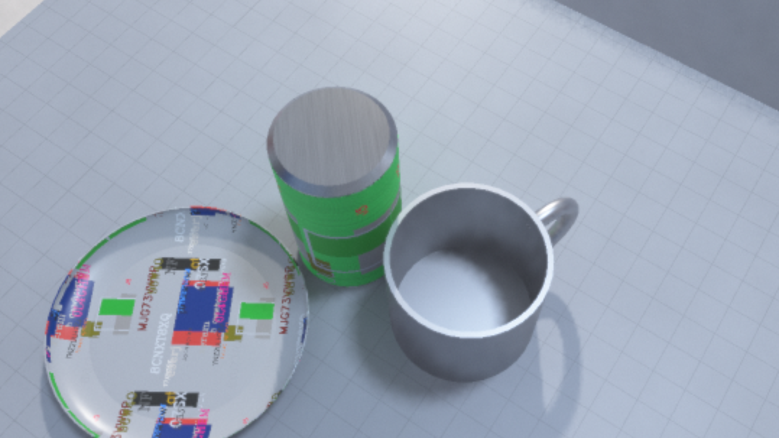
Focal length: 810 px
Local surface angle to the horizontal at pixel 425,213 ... 90°
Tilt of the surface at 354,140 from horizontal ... 0°
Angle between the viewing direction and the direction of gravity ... 27°
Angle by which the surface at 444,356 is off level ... 90°
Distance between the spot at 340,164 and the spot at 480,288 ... 14.1 centimeters
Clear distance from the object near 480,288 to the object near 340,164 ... 0.6 centimeters
